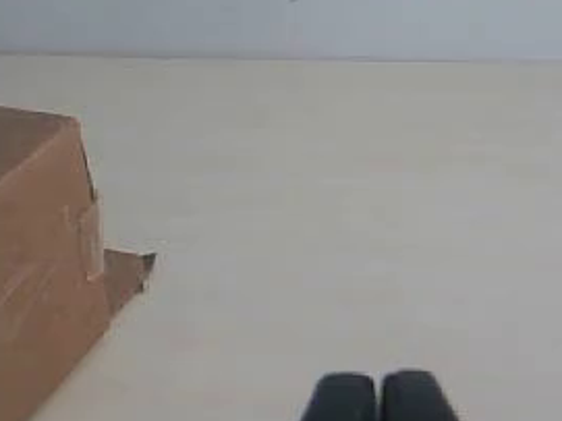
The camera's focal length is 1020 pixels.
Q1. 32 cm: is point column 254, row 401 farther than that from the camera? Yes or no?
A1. Yes

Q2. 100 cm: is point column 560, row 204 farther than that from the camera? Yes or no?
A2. No

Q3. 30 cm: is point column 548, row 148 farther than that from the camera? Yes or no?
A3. Yes

